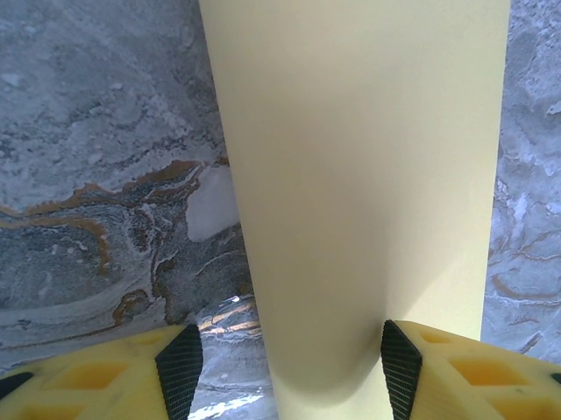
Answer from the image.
Input: Along the viewing direction, how far away is the paper at [359, 157] in cm?
Output: around 9.0 centimetres
Input: Work out how far point [115, 103] is from the camera's viewpoint. (in cm)
Output: around 7.0 centimetres
Input: Please determine how far apart the paper at [359, 157] and point [18, 336] are. (in cm)
Output: around 9.1 centimetres
Input: Point [198, 159] — depth in cm?
Output: around 7.9 centimetres
Input: What's the depth to point [170, 238] in cm?
Output: around 8.2 centimetres
Input: Camera distance of point [85, 227] in cm?
Output: around 7.5 centimetres
Input: Compute the depth of point [18, 336] in camera coordinates. (in cm)
Output: around 7.7 centimetres
Input: Now find how far point [24, 58] is from point [85, 227]. (in cm)
Output: around 3.4 centimetres
